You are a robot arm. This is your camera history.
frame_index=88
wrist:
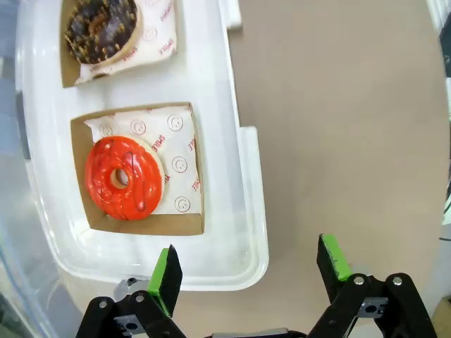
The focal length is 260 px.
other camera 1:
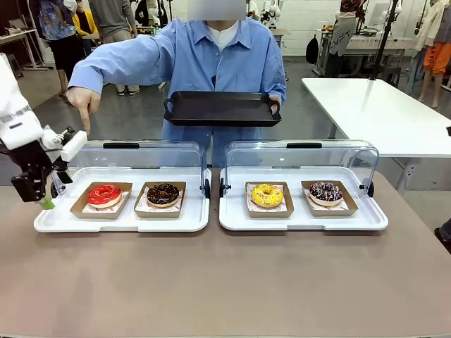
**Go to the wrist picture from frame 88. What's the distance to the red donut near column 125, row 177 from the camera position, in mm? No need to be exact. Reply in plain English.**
Relative to the camera, the red donut near column 125, row 177 sits at a depth of 255 mm.

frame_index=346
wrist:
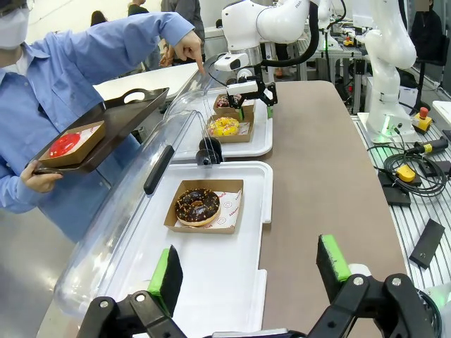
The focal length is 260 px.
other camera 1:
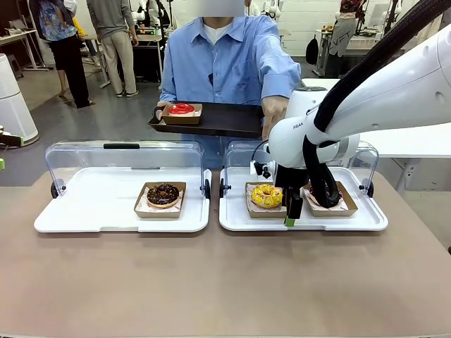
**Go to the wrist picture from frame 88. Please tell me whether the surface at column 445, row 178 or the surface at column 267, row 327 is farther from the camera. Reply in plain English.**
Between the surface at column 445, row 178 and the surface at column 267, row 327, the more distant from the lens is the surface at column 267, row 327.

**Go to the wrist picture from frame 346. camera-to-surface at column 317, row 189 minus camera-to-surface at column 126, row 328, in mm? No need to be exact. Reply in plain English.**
The additional distance from the camera to the surface at column 317, row 189, beyond the surface at column 126, row 328, is 440 mm.

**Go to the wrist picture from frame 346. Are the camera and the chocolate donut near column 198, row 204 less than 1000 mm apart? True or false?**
True.

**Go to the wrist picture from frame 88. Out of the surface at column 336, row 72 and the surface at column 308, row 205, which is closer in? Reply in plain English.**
Of the surface at column 336, row 72 and the surface at column 308, row 205, the lower depth value goes to the surface at column 336, row 72.

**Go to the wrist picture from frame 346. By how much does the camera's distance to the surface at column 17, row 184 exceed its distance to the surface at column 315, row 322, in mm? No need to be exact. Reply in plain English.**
Subtracting the depth of the surface at column 315, row 322 from that of the surface at column 17, row 184 gives 91 mm.

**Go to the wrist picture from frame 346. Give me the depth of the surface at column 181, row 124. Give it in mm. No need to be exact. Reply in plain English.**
The depth of the surface at column 181, row 124 is 451 mm.

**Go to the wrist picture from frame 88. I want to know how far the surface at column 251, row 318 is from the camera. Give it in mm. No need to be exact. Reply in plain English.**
The depth of the surface at column 251, row 318 is 318 mm.

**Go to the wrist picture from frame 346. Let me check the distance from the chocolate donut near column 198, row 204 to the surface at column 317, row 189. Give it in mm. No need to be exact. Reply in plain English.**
A straight line from the chocolate donut near column 198, row 204 to the surface at column 317, row 189 would be 258 mm long.

